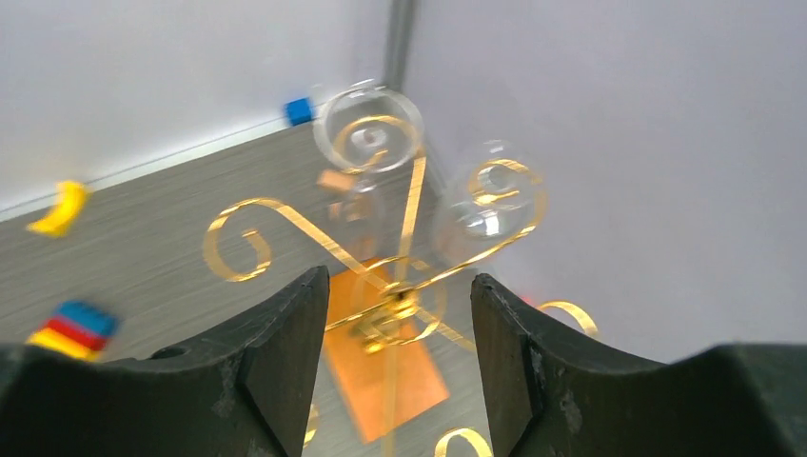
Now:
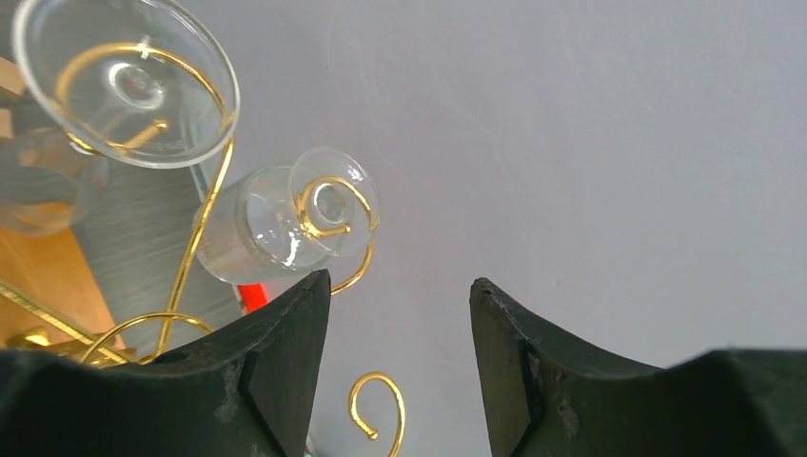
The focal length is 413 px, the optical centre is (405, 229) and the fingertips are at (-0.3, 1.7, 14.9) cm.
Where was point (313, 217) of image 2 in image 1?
[489, 191]
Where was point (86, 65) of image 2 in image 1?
[347, 134]
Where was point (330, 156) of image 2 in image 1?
[492, 147]
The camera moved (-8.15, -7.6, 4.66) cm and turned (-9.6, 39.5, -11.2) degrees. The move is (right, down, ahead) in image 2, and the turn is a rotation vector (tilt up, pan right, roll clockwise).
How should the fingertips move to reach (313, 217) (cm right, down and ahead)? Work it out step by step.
Same point in image 1: (489, 191)
Lens distortion: small
With the camera's turn undone = (489, 191) rotated by (9.6, -39.5, 11.2) degrees = (200, 97)
Shift in y = 97 - 217 = -120 px
Pixels from centre = 97 - 229 = -132 px
Depth = (focal length * move down - pixels from centre * move ahead) / shift = (413 * (-7.6) - (-132) * 4.66) / (-120) = (-3138.8 - (-615.12)) / (-120) = -2523.68 / (-120) = 21.0 cm
Right of the camera = (x - centre x) * depth / focal length = (313 - 405) * 21.0 / 413 = -4.7 cm
Down from the camera = (y - centre y) * depth / focal length = (217 - 229) * 21.0 / 413 = -0.6 cm
From the fingertips = (right, down, depth) - fingertips = (-4.7, -0.6, 21.0) - (-0.3, 1.7, 14.9) = (-4.4, -2.3, 6.1) cm
Is that point where the fingertips would close? no
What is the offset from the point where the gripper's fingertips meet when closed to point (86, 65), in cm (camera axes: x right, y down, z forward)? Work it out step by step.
Same point in image 1: (347, 134)
Lens distortion: small
With the camera's turn undone = (347, 134) rotated by (9.6, -39.5, 11.2) degrees = (-19, -62)
Shift in y = -62 - 65 = -127 px
Pixels from centre = -62 - 229 = -291 px
Depth = (focal length * move down - pixels from centre * move ahead) / shift = (413 * (-7.6) - (-291) * 4.66) / (-127) = (-3138.8 - (-1356.06)) / (-127) = -1782.74 / (-127) = 14.0 cm
Right of the camera ≈ -11.0 cm
Down from the camera ≈ -5.7 cm
From the fingertips = (right, down, depth) - fingertips = (-11.0, -5.7, 14.0) - (-0.3, 1.7, 14.9) = (-10.7, -7.4, -0.9) cm
Is that point where the fingertips would close? no
